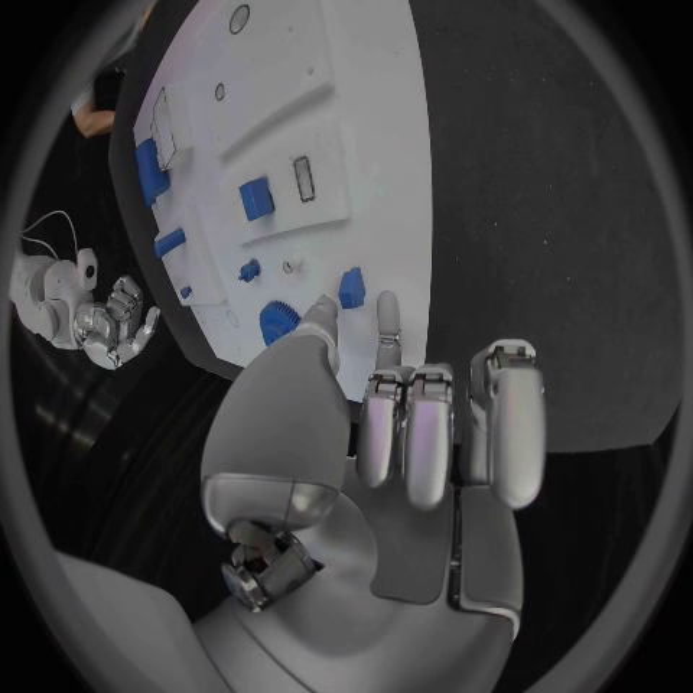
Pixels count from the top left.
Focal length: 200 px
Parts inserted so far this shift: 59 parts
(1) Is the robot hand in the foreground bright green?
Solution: No, the robot hand in the foreground is grey and silver.
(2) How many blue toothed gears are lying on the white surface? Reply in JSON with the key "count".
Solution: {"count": 1}
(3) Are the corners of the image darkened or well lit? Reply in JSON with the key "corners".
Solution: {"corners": "darkened"}
(4) What distance is the surface at (x=266, y=295) from the camera at? Reply in plain English.
Solution: 18.9 centimetres or so.
(5) Does the surface at (x=478, y=243) lie beyond 6 centimetres of the camera?
Solution: Yep.
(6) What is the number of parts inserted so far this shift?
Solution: 59 parts
